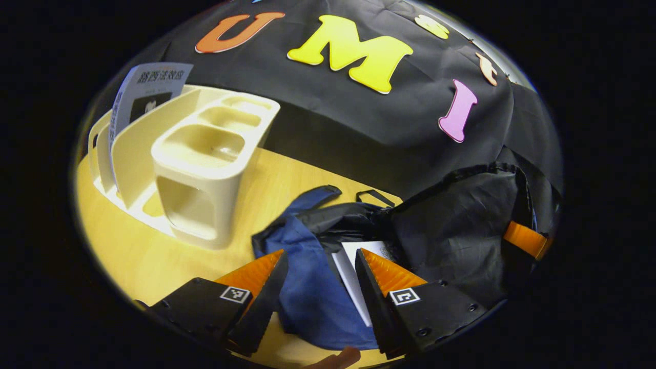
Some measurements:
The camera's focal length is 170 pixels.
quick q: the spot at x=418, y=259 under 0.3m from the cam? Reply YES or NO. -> YES
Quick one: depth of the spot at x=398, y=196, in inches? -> 24.2in
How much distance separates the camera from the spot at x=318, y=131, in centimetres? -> 43.8cm
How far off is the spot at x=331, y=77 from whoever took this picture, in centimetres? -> 35.4cm
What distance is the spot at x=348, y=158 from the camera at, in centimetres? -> 49.9cm
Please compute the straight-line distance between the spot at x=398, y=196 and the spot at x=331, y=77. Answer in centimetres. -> 54.5cm
